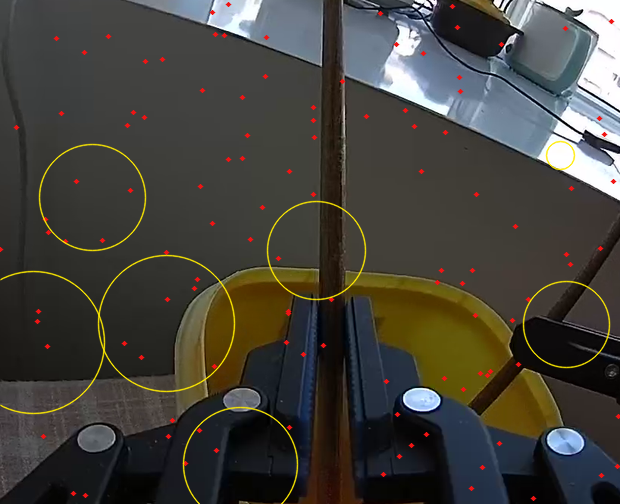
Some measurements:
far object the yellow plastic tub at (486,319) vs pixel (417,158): pixel (417,158)
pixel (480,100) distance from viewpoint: 0.39 m
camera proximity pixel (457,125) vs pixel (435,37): pixel (457,125)
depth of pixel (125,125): 0.30 m
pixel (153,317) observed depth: 0.40 m
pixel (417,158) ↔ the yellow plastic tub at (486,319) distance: 0.13 m
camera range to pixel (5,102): 0.30 m
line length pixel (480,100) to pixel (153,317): 0.35 m
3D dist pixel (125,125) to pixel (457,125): 0.23 m
